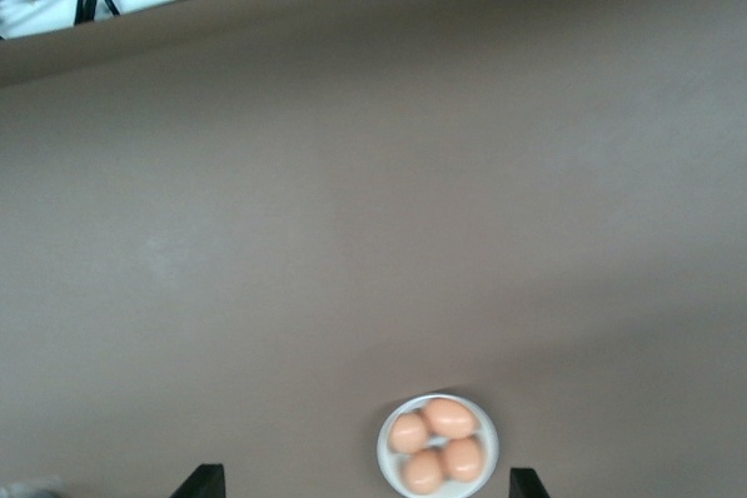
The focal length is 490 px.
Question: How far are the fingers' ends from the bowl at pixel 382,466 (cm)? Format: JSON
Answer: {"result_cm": 36.8}

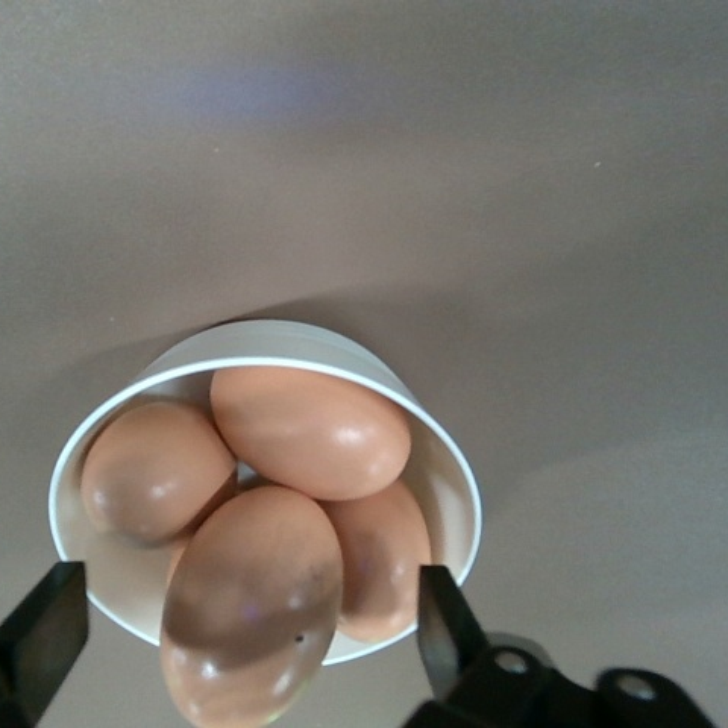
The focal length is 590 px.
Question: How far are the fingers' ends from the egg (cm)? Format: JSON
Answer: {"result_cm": 2.5}

